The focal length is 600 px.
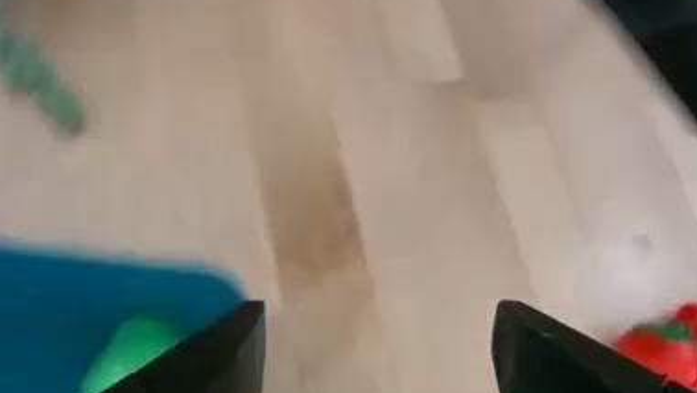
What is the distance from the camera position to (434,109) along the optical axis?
1.179 ft

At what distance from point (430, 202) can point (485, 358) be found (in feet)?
0.289

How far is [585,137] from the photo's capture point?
1.281 ft

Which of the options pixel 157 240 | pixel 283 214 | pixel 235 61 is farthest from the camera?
pixel 235 61

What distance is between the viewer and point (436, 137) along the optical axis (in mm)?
351

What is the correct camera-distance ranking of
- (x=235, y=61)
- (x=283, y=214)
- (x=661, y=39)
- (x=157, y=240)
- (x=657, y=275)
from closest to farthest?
(x=661, y=39)
(x=157, y=240)
(x=283, y=214)
(x=235, y=61)
(x=657, y=275)

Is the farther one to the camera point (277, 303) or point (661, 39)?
point (277, 303)

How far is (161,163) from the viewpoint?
0.290 m

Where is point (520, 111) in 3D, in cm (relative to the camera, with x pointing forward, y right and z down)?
(38.2, 10.8, -5.3)

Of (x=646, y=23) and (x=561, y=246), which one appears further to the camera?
(x=561, y=246)

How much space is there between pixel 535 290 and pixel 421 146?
102mm

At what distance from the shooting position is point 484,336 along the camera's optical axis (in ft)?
1.010

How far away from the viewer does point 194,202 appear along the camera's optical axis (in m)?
0.287

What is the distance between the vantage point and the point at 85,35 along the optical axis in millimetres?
305

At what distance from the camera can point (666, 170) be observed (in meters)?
0.403

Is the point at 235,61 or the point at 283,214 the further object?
the point at 235,61

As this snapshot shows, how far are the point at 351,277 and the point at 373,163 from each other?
0.068 meters

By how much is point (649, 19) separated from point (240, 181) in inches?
7.46

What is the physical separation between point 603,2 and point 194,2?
219 millimetres

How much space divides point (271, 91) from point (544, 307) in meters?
0.190

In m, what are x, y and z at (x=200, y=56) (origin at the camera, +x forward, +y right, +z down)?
(0.322, -0.080, -0.075)

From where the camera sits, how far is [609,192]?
378mm

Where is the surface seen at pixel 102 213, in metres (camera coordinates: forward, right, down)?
(0.271, -0.114, 0.008)
